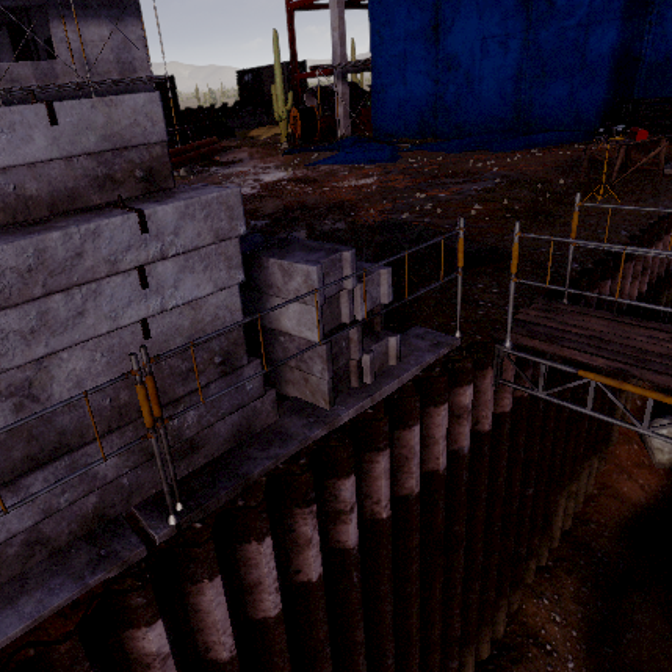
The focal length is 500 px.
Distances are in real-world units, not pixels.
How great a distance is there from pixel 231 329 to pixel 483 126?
2226 centimetres

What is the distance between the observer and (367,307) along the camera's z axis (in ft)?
17.0

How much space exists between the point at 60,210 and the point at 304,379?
2680 millimetres

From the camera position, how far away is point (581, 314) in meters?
6.58

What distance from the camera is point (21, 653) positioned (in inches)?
114

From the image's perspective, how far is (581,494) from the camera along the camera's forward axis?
10.9 m

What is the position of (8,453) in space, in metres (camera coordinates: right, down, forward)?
(-2.14, 0.76, 3.05)

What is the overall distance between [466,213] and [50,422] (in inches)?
398

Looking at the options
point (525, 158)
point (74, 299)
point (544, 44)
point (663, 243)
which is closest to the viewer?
point (74, 299)

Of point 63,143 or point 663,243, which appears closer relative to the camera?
point 63,143

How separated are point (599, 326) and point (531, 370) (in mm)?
1164

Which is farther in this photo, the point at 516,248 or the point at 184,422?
the point at 516,248

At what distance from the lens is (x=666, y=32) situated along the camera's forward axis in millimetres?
17733

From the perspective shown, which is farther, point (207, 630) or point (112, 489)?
point (207, 630)

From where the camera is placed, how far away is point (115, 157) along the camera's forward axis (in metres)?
3.59

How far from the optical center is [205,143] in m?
25.8

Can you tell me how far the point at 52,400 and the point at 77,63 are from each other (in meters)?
25.4

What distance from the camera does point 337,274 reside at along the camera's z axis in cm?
463

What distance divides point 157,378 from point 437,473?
3.62 metres

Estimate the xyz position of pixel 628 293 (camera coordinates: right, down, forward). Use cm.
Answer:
(513, -80, 973)

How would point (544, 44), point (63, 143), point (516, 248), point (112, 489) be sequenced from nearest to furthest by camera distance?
point (63, 143), point (112, 489), point (516, 248), point (544, 44)

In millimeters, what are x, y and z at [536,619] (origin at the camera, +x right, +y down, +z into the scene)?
(3387, 4897, 9584)

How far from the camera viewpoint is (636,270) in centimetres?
954
